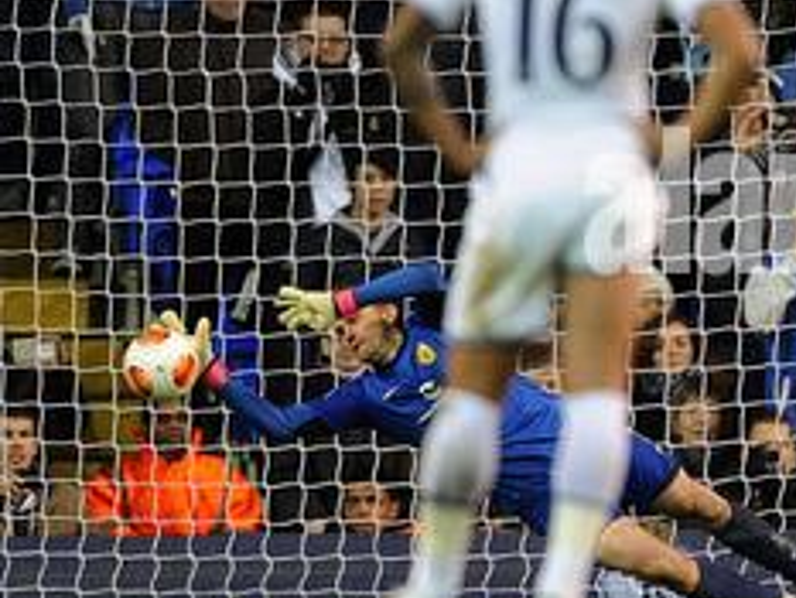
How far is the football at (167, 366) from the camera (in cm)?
1626.6
